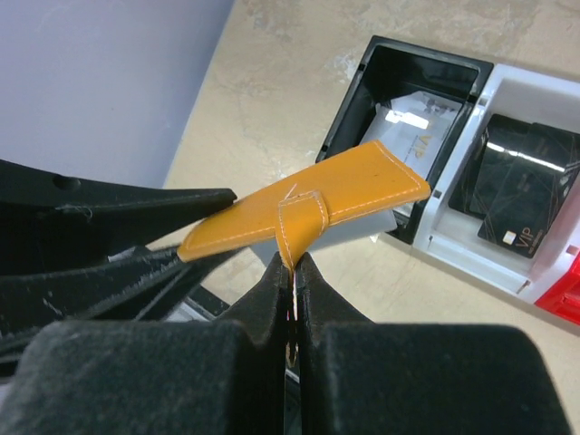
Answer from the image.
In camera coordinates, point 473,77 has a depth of 0.328m.
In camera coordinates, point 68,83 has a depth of 0.432m.
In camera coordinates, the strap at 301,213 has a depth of 0.137m.
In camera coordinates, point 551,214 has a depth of 0.337m.
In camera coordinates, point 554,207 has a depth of 0.337m.
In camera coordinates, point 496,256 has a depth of 0.348m.
